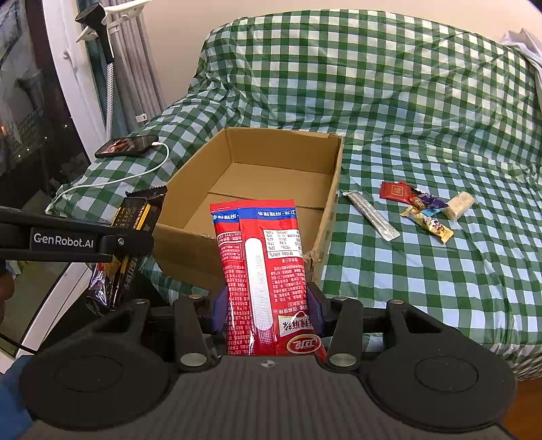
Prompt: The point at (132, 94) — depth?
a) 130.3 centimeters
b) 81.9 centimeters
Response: b

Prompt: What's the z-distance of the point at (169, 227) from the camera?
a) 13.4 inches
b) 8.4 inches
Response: a

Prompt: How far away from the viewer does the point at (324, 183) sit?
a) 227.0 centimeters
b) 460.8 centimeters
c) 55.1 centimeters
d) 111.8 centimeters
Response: c

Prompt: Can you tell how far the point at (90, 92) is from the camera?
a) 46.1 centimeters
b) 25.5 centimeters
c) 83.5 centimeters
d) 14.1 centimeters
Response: c

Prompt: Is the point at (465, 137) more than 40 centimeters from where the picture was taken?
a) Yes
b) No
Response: a

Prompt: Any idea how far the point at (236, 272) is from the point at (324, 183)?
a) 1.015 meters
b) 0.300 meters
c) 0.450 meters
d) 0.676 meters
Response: c

